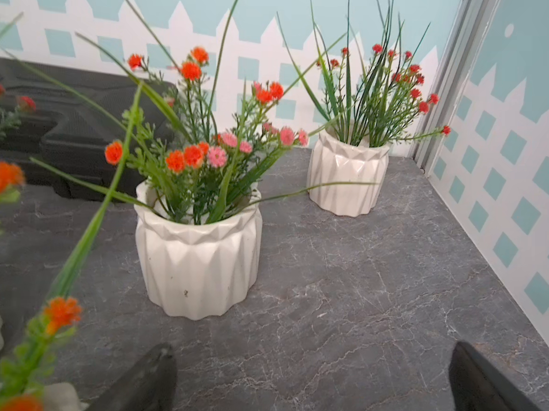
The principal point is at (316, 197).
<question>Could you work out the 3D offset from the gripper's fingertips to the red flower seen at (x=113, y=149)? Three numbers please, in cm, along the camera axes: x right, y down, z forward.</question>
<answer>(-10.0, -6.9, 6.1)</answer>
